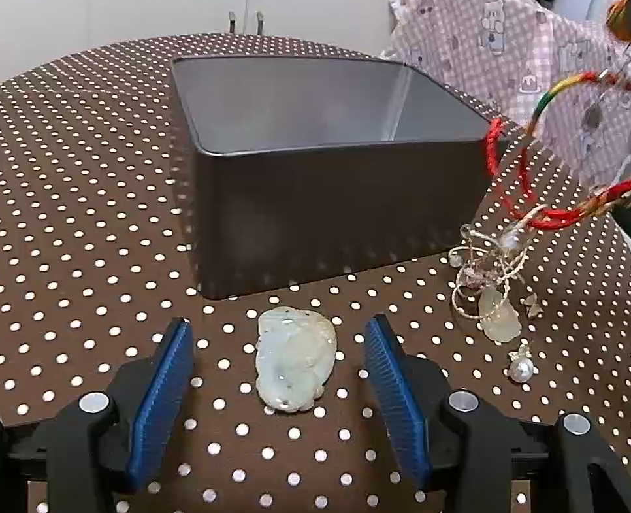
Judging from the image, how far is the spot at pixel (124, 71) from the spot at pixel (32, 111) (centimeters)?
Answer: 10.0
Judging from the image, how far is the spot at pixel (347, 88) from the spot at pixel (68, 281) (centimeters)?
Answer: 17.7
Judging from the image, how far is the spot at pixel (431, 261) from the spot at pixel (36, 469) (centimeters)?
Answer: 18.6
How far from the camera would you say the spot at pixel (347, 88) is (centimeters)?
Answer: 21.6
Could you check which is nearer to the camera, the spot at pixel (32, 111) or the spot at pixel (124, 71)?
Answer: spot at pixel (32, 111)
camera to the spot at pixel (515, 127) distance pls
[centimeters]
Answer: 36.1
What's the camera depth reading for the spot at pixel (68, 281) (centimeters)?
Answer: 14.7
